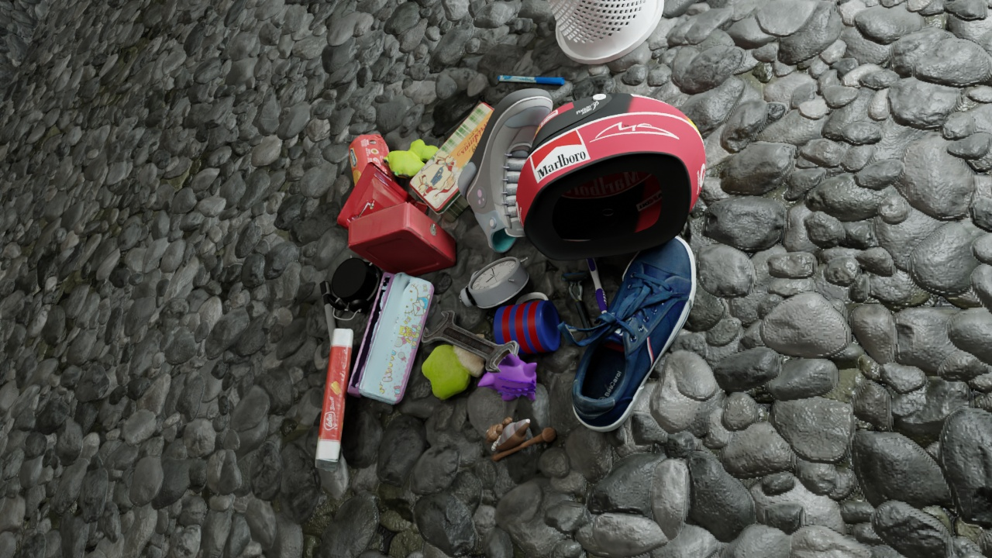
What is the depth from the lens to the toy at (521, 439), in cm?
100.9
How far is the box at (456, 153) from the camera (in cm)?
125.7
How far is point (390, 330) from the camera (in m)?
1.139
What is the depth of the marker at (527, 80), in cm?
128.3
